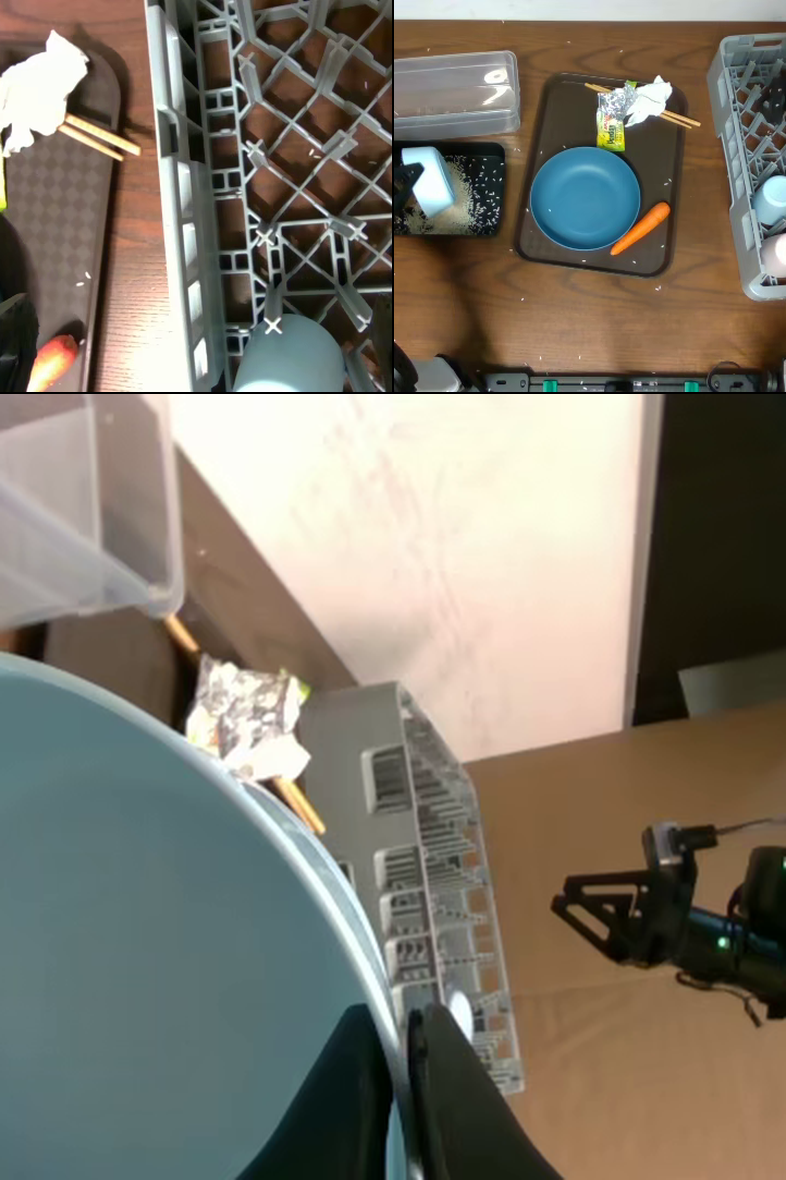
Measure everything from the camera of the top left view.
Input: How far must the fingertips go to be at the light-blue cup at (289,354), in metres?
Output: 0.146 metres
